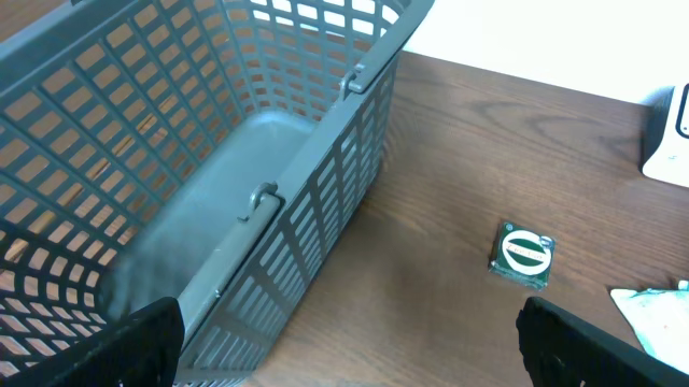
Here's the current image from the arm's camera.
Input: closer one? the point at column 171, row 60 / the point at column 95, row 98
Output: the point at column 95, row 98
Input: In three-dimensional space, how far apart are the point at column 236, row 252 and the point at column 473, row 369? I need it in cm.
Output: ~33.0 cm
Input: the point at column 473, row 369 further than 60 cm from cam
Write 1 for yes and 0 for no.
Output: 0
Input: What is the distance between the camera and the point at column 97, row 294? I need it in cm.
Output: ~41.6 cm
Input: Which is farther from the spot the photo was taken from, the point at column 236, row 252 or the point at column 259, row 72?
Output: the point at column 259, row 72
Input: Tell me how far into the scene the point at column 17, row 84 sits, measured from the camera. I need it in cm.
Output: ~26.8 cm
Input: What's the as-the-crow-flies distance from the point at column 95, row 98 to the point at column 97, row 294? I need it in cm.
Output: ~23.7 cm
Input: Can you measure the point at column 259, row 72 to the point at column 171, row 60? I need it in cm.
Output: ~13.2 cm
